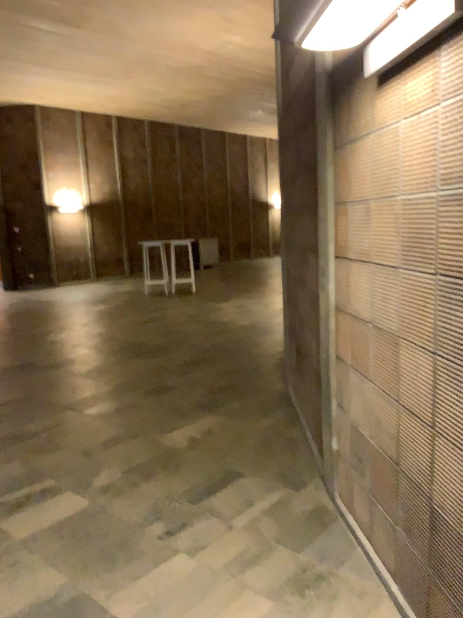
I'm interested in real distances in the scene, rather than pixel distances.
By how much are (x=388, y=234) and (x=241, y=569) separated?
1566 mm

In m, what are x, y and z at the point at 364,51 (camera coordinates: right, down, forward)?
(0.47, -0.92, 1.85)

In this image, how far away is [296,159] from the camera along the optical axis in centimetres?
375

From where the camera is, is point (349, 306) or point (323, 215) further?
point (323, 215)

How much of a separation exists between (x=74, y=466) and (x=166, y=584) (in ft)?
4.51

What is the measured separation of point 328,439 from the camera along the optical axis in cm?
285

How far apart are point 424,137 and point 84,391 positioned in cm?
399

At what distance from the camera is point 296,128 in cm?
368

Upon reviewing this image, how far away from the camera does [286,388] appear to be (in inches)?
175

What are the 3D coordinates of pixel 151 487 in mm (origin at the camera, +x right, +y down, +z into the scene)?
(-472, 1056, 3020)

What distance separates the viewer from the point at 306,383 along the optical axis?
3469 millimetres

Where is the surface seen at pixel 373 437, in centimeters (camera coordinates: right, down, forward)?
(59, 54, 217)

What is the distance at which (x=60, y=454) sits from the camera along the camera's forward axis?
11.6 ft

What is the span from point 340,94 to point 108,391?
343cm

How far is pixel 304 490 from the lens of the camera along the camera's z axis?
2.91m

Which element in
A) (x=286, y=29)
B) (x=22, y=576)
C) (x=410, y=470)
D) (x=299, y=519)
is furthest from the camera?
(x=299, y=519)

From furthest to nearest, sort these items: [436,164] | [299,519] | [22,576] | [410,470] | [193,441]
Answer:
[193,441] → [299,519] → [22,576] → [410,470] → [436,164]

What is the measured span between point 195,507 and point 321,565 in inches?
31.1

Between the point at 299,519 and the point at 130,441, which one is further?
the point at 130,441

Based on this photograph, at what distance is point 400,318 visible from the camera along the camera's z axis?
186 centimetres

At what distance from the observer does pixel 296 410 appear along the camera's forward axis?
4.05 meters

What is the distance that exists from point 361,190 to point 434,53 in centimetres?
67

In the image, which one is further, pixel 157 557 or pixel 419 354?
pixel 157 557
